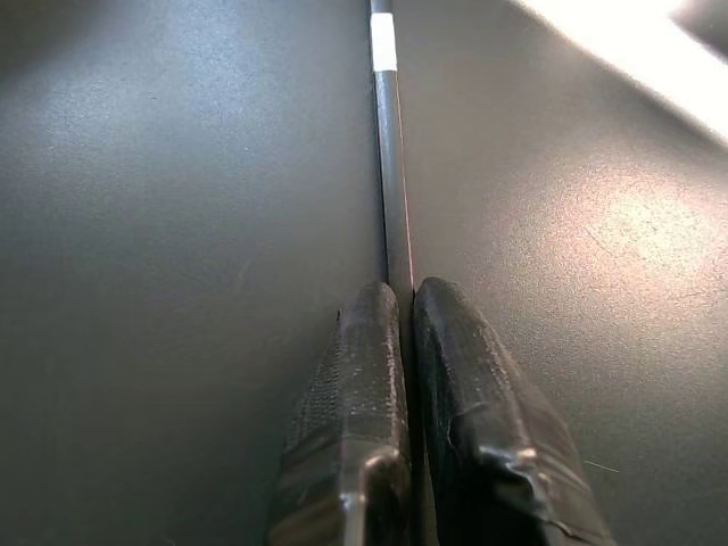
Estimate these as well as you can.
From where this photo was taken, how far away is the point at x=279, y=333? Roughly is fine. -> 4 in.
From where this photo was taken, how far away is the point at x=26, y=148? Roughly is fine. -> 4 in.
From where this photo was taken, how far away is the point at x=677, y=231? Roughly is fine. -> 5 in.
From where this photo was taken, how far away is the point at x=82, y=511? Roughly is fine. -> 3 in.
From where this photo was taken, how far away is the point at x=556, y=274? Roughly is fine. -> 4 in.
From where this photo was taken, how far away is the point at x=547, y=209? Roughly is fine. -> 5 in.
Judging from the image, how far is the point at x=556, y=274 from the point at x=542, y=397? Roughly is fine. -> 2 in.
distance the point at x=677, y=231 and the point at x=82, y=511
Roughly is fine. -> 6 in.
